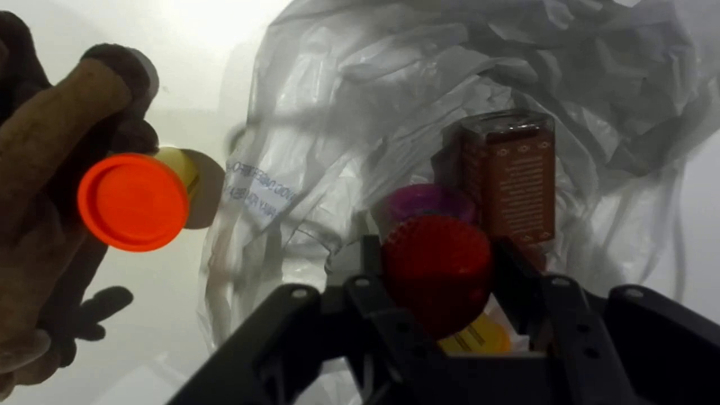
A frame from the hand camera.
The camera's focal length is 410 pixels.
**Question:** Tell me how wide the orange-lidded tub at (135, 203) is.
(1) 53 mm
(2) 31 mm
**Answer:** (1) 53 mm

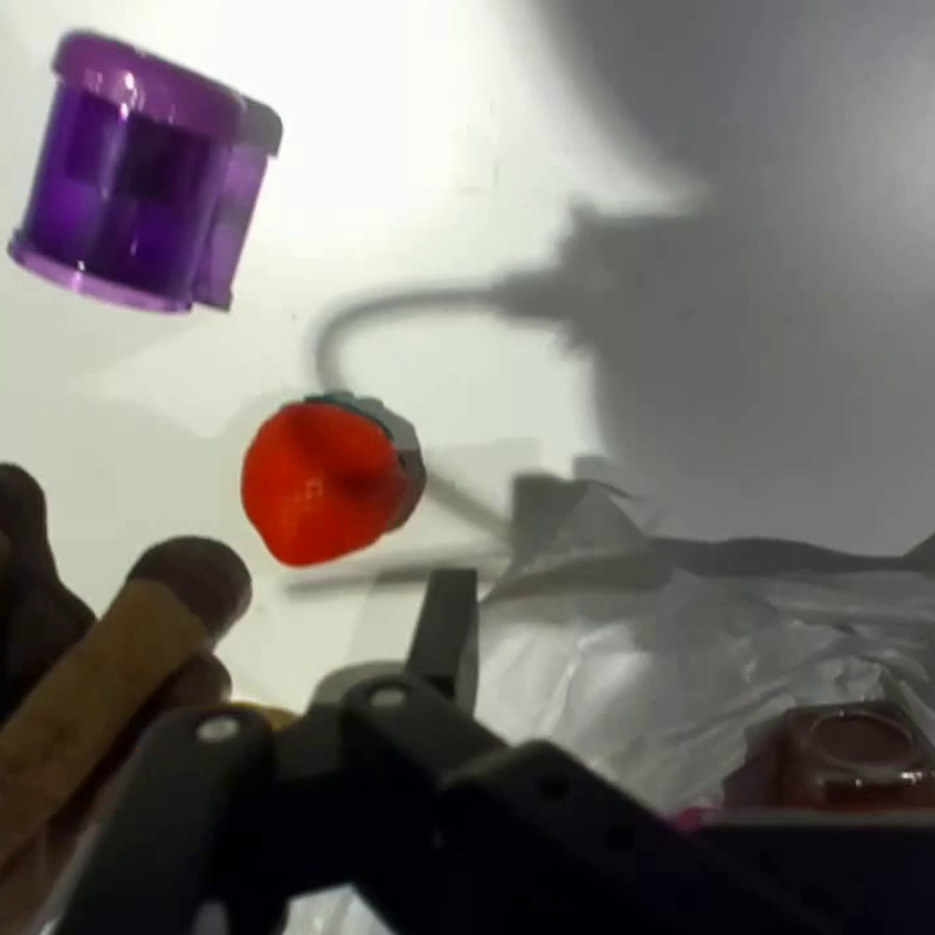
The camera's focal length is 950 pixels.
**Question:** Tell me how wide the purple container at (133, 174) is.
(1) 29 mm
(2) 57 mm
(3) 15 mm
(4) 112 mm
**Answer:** (2) 57 mm

